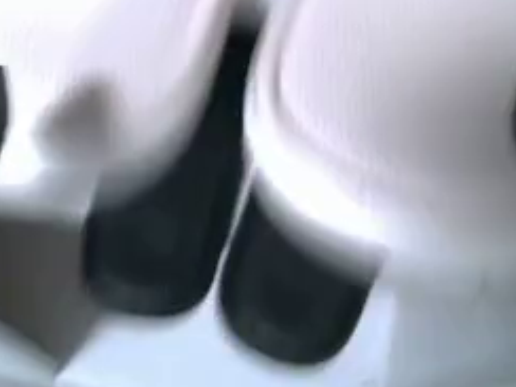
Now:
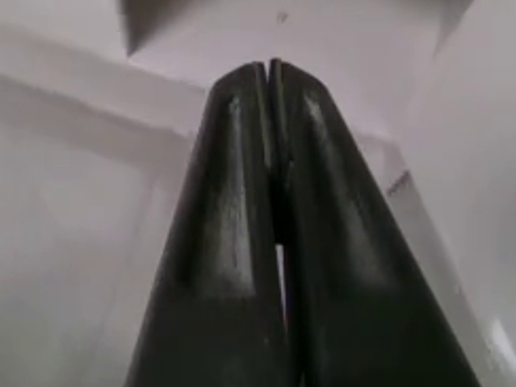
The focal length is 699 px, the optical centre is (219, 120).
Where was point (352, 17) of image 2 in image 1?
hidden
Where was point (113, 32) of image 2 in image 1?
[11, 361]
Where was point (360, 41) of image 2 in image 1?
hidden
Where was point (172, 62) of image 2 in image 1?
[96, 357]
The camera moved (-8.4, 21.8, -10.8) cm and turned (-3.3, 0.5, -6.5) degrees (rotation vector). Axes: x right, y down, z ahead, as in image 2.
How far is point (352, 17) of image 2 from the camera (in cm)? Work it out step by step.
Same point in image 1: hidden, so can't triangulate
Depth by eye ≈ 74.9 cm
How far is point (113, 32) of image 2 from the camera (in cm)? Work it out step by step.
Same point in image 1: (11, 361)
Lens distortion: small
With the camera's turn undone = (11, 361) rotated by (3.3, -0.5, 6.5) degrees = (-15, 293)
Parallax in y = 293 - 32 = 261 px
Pixels from centre = 293 - 120 = 173 px
Depth = (focal length * move down - pixels from centre * move ahead) / parallax = (699 * 21.8 - 173 * (-10.8)) / 261 = (15238.2 - (-1868.4)) / 261 = 17106.6 / 261 = 65.5 cm
